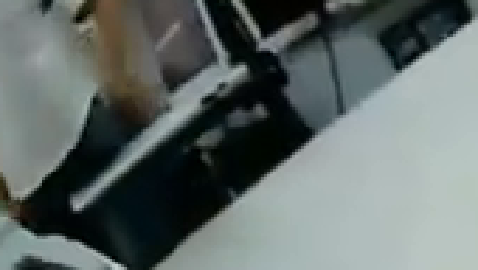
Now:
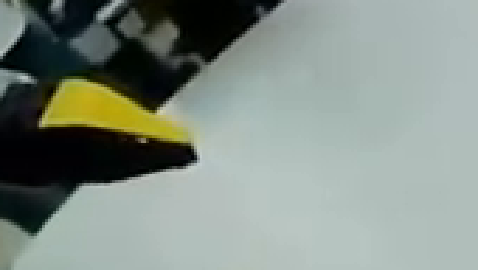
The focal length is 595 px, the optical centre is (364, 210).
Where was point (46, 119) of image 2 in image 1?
moved
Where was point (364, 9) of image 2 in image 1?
[292, 215]
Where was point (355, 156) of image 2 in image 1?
out of view
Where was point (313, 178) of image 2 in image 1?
out of view
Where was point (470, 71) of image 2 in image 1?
out of view
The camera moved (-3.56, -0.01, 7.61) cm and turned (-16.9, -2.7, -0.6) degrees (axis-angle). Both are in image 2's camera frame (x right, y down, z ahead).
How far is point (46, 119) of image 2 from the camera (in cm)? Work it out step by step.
Match in image 1: it moved, so can't triangulate
Estimated depth ≈ 15.0 cm
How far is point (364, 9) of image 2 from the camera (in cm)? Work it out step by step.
Match in image 1: (292, 215)
Lens distortion: too large to triangulate
Estimated depth ≈ 40.2 cm
